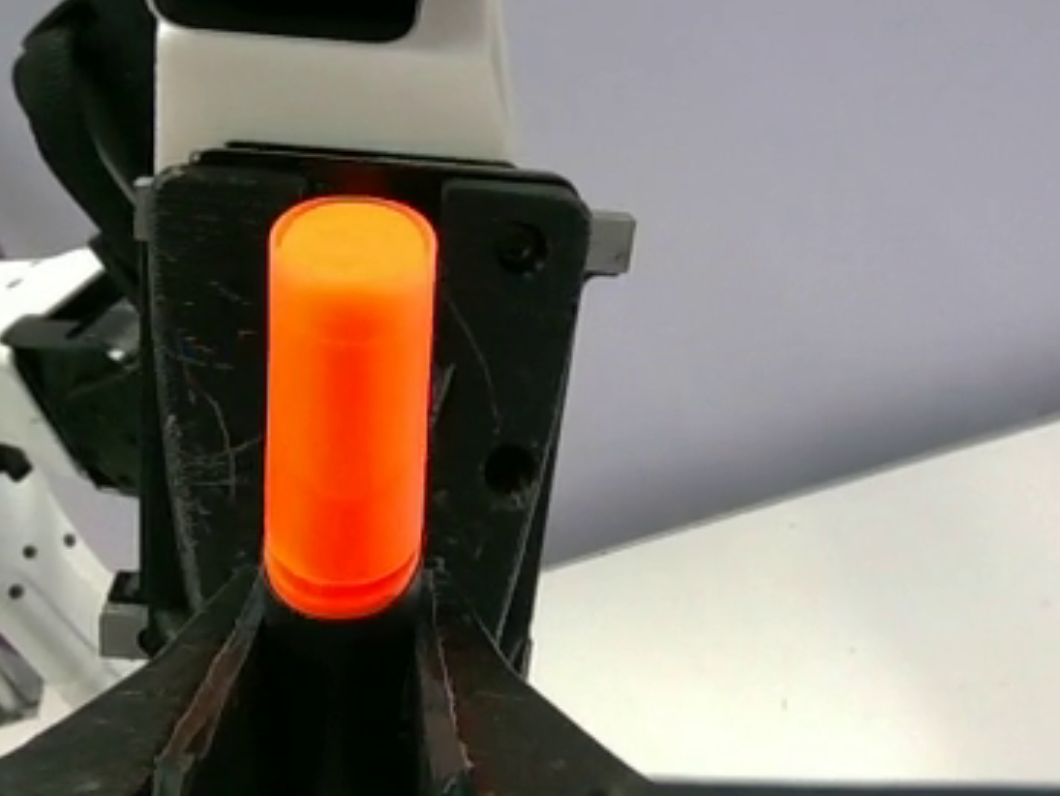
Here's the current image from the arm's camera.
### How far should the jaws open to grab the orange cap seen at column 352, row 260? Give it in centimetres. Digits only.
1.5

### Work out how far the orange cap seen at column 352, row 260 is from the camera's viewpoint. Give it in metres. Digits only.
0.101

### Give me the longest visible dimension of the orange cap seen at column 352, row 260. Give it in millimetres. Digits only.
41

